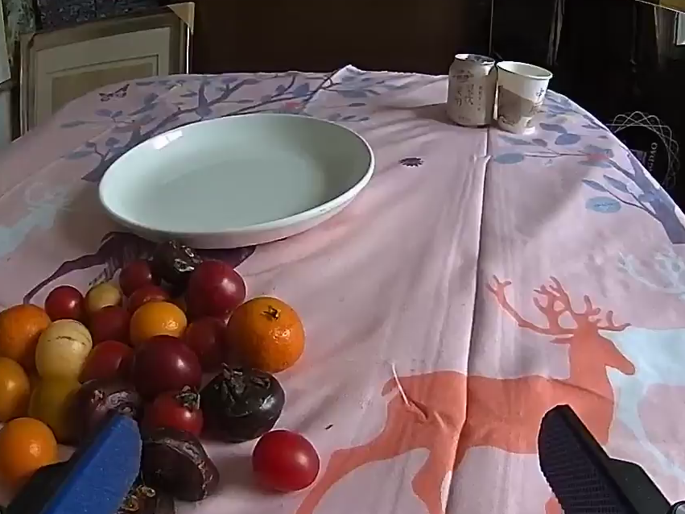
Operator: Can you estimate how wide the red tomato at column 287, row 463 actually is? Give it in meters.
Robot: approx. 0.032m
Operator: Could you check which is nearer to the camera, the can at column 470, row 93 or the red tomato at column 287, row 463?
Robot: the red tomato
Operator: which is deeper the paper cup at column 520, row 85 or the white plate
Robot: the paper cup
